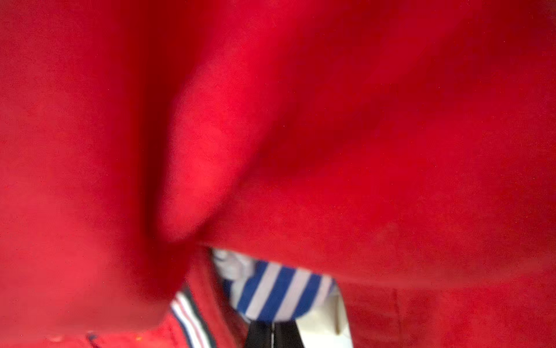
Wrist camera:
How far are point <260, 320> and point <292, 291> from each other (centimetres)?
1.4 cm
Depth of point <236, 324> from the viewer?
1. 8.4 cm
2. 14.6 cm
1. 8.4 cm
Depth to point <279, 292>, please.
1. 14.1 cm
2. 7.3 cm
2. 7.3 cm
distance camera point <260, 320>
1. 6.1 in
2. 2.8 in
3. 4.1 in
2. 2.8 in
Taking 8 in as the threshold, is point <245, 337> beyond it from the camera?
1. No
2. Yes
1. No
